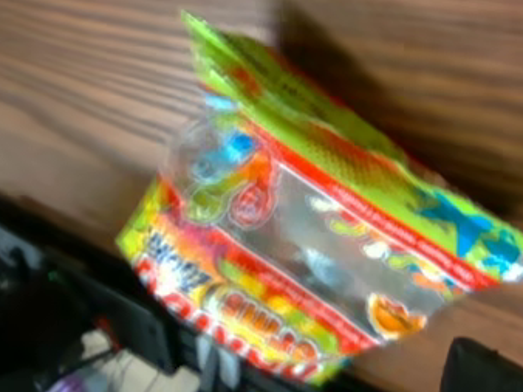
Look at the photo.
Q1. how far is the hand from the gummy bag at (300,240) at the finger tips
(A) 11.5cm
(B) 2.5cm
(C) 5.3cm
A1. (A) 11.5cm

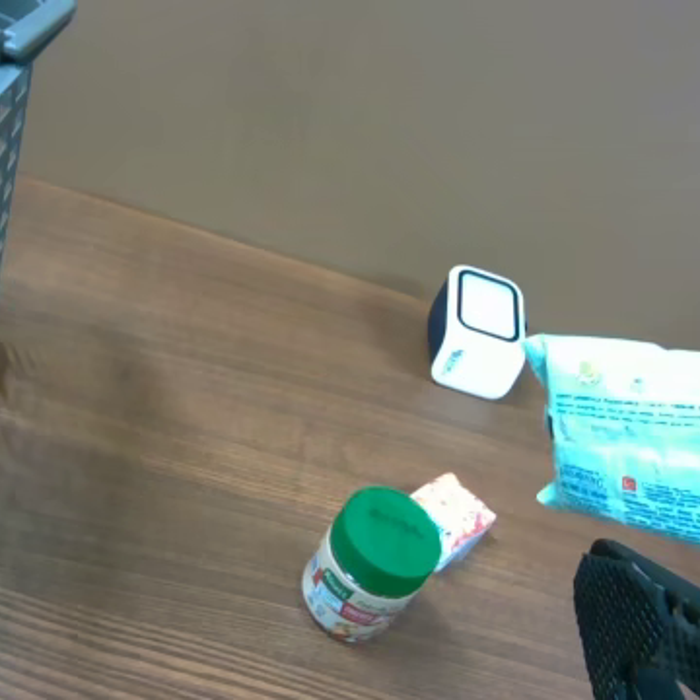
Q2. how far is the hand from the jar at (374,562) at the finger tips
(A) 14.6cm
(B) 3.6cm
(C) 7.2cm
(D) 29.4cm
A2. (D) 29.4cm

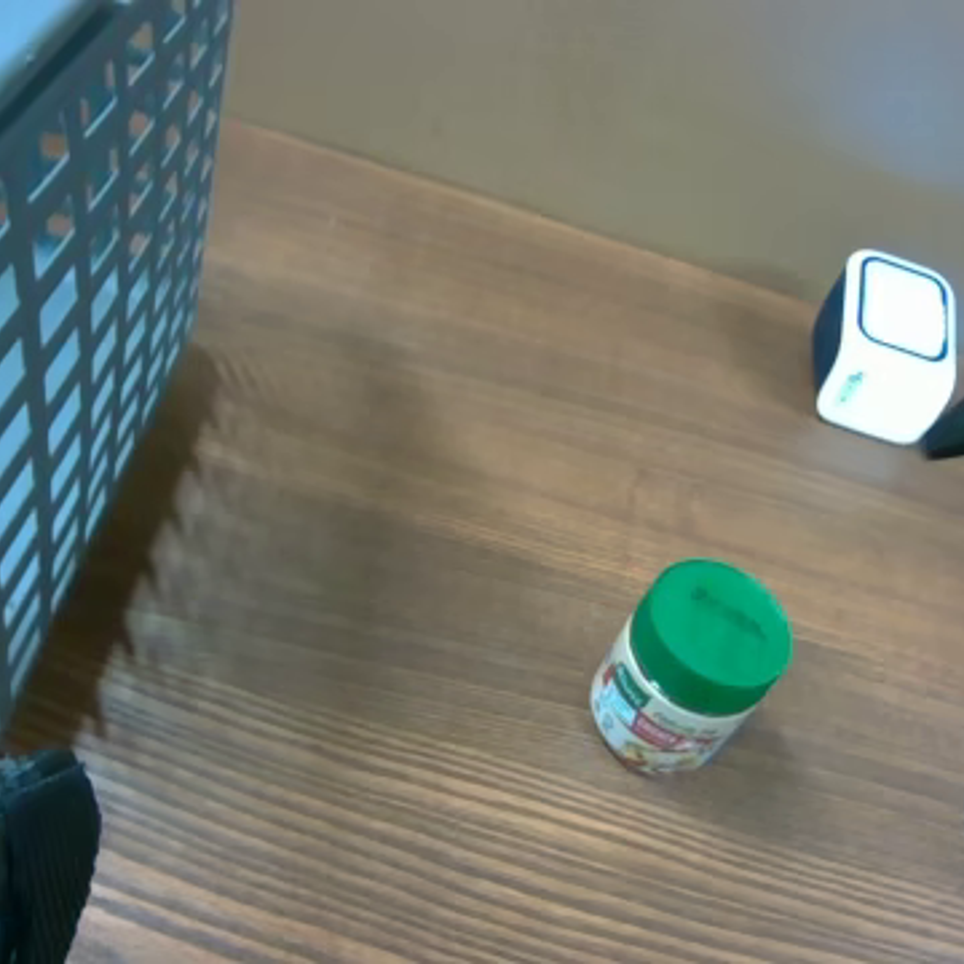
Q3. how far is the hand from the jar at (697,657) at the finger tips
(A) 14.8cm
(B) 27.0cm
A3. (B) 27.0cm

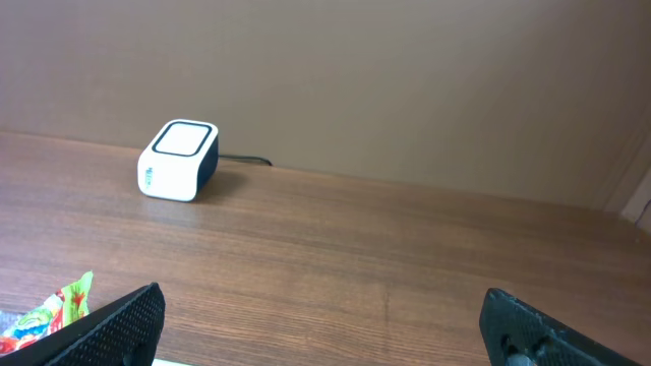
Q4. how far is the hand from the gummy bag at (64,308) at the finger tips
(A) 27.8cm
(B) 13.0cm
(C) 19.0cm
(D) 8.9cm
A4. (A) 27.8cm

